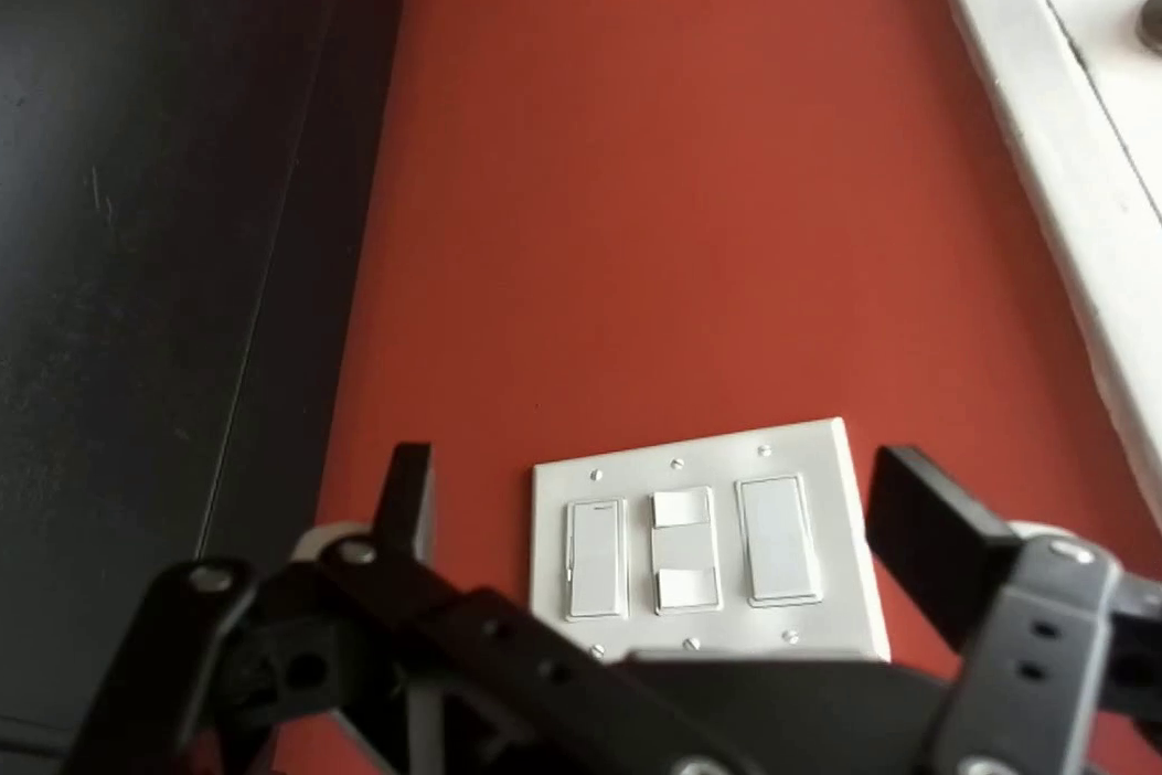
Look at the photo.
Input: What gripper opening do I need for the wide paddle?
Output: approximately 2.9 cm
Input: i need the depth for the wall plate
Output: approximately 42.1 cm
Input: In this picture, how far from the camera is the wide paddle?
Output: approximately 38.7 cm
